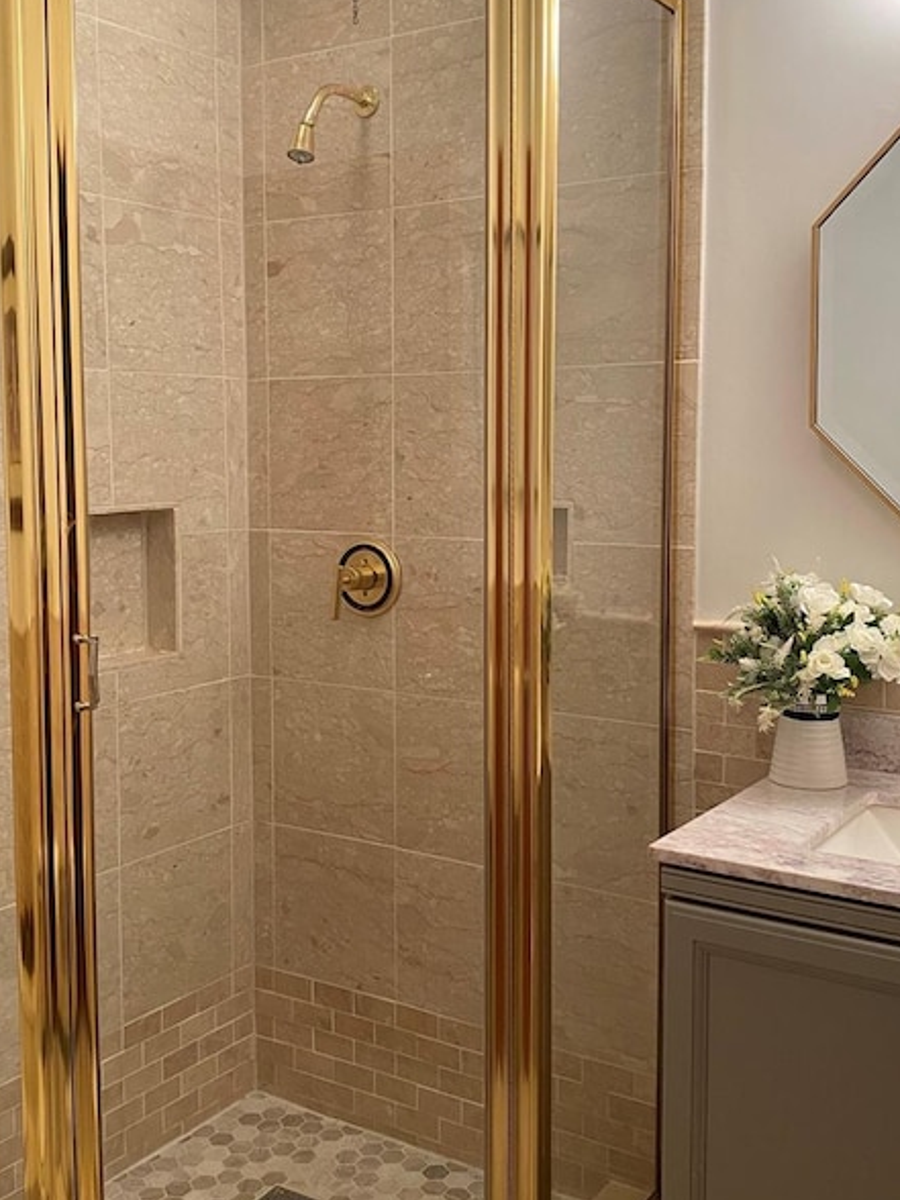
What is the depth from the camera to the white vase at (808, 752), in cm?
205.1
